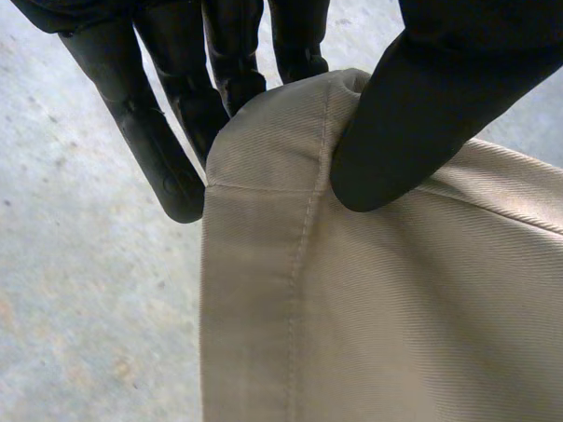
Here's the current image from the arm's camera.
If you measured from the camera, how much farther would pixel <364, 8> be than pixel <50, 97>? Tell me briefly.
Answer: About 23.0 centimeters further away.
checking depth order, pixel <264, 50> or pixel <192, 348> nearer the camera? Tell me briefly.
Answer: The closer one is pixel <192, 348>.
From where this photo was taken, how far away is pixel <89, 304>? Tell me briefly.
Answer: Maybe 58.7 centimeters.
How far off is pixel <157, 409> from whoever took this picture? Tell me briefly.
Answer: Approximately 56.0 centimeters.
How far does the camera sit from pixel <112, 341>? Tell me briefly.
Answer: 57.7 centimeters.
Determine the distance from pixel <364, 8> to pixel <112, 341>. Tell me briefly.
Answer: I'd say 90.9 centimeters.
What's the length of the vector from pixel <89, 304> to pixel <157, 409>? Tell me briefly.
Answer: roughly 19.8 centimeters
